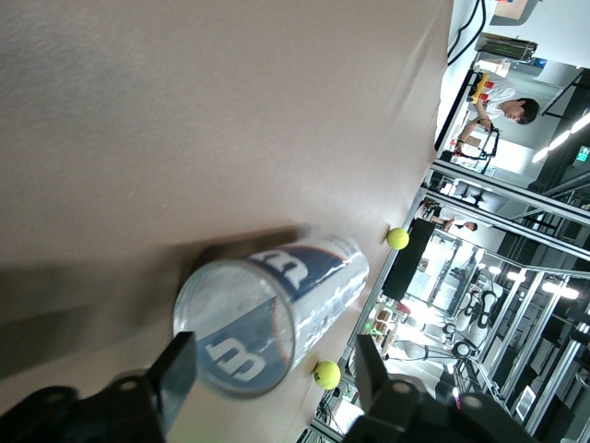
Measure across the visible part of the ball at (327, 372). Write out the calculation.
True span ≈ 6.8 cm
Edge pixels: (327, 361), (327, 389)
Span in pixels = 389 - 361 = 28 px
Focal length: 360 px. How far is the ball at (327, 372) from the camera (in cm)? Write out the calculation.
Distance = focal length × true span / span in pixels = 360 × 6.8 / 28 = 87.4 cm
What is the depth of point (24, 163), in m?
0.103
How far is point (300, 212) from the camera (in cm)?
32.6
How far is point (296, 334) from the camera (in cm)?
18.7
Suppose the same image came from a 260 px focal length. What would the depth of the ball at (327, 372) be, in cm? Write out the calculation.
Distance = focal length × true span / span in pixels = 260 × 6.8 / 28 = 63.1 cm
